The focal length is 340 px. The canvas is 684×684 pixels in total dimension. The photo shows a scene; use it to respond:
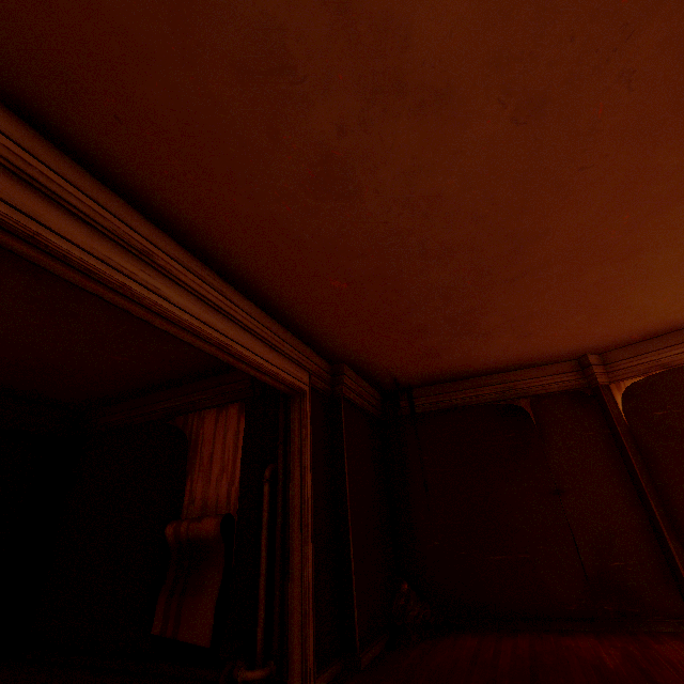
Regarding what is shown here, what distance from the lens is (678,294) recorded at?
4453 millimetres

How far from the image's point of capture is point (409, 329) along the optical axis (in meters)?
4.84

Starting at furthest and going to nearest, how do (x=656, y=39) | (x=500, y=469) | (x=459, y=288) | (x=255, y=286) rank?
(x=500, y=469) → (x=459, y=288) → (x=255, y=286) → (x=656, y=39)

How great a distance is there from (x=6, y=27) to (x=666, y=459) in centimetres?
811

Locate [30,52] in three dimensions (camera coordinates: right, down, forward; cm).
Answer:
(-172, -159, 188)

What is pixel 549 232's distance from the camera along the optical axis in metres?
3.33

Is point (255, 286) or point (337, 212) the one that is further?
point (255, 286)

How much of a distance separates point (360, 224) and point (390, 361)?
10.1 feet

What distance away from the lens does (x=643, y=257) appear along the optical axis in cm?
374

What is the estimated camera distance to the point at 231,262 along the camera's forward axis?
3.43 metres

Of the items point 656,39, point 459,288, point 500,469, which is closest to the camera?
point 656,39

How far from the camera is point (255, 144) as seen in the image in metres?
2.41

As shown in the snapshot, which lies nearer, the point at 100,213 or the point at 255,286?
the point at 100,213

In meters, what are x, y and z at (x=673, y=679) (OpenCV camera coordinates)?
(3.13, 3.18, 3.23)

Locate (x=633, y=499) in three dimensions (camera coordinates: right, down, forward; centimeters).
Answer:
(438, 237, 515)

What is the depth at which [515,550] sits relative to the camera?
5355 mm

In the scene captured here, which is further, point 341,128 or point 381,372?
point 381,372

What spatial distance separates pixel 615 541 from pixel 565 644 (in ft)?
5.51

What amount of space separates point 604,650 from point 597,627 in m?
0.87

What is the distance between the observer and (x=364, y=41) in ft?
6.32

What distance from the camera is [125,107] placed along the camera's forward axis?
2.15 meters

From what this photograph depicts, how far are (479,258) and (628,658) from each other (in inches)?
183

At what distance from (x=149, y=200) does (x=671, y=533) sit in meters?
7.54
